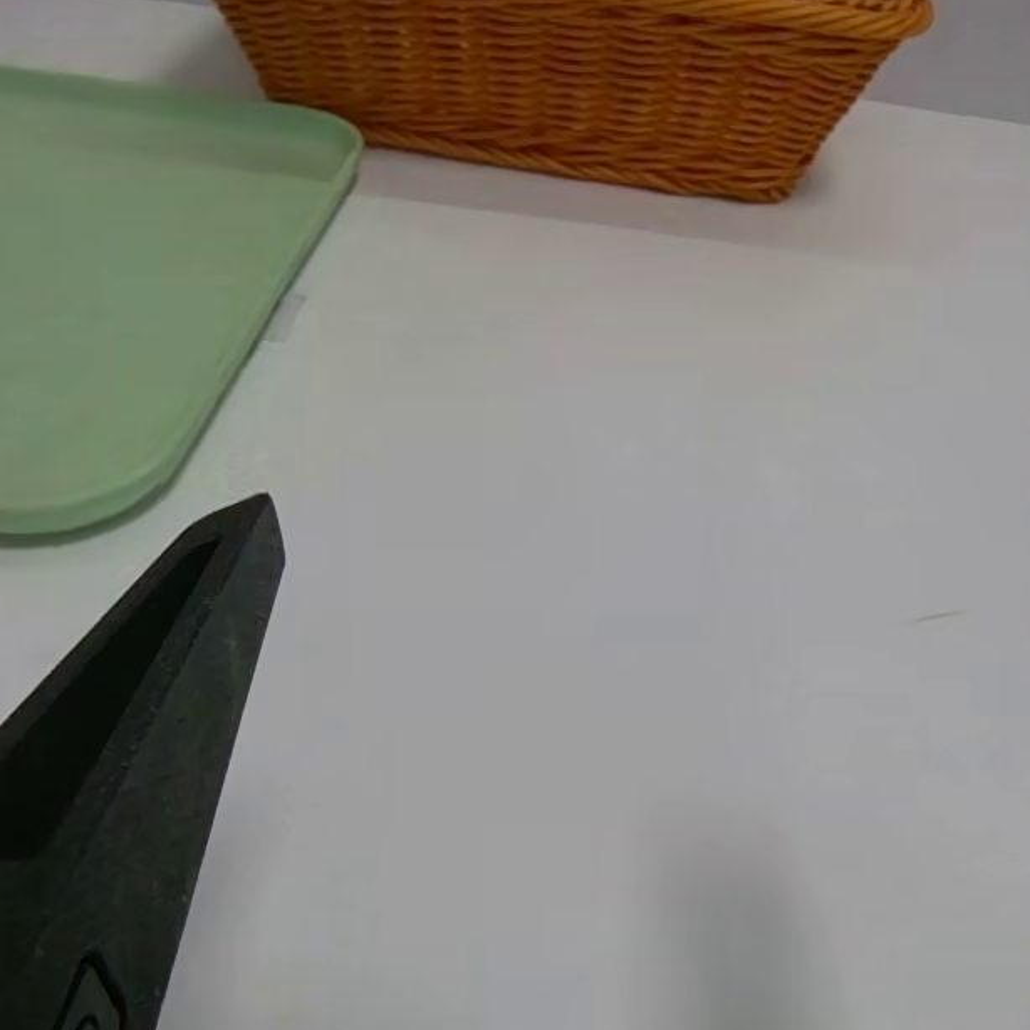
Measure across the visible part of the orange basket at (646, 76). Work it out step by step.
Real size ≈ 23.9 cm
Opposite edges: (262, 83), (866, 83)
Size in the image = 866 - 262 = 604 px
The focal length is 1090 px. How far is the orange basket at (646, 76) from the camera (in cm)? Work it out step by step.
Depth = focal length × real size / size in the image = 1090 × 23.9 / 604 = 43.1 cm
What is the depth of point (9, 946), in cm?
6.6
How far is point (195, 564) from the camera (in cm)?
10.6
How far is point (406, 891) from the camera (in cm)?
20.3
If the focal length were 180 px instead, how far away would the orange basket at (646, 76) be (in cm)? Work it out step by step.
Depth = focal length × real size / size in the image = 180 × 23.9 / 604 = 7.1 cm
